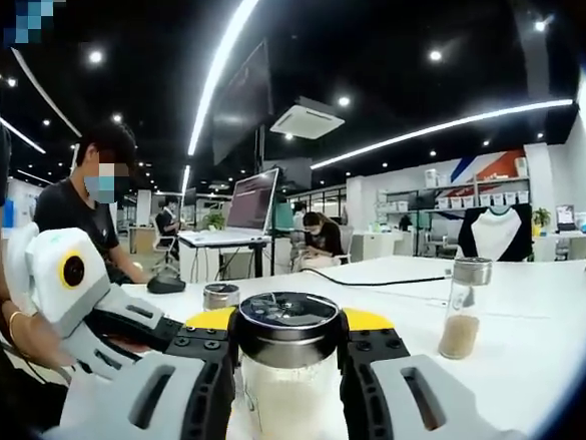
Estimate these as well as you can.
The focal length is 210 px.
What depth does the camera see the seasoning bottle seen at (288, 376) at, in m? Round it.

Roughly 0.09 metres.

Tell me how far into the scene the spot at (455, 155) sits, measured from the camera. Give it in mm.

Roughly 3942 millimetres.

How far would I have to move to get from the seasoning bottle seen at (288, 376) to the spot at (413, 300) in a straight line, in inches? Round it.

Roughly 16 inches.

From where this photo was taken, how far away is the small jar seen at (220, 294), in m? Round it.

Roughly 0.22 metres.

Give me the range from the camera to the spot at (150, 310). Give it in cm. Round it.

Roughly 14 centimetres.

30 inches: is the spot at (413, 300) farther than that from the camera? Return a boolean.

False

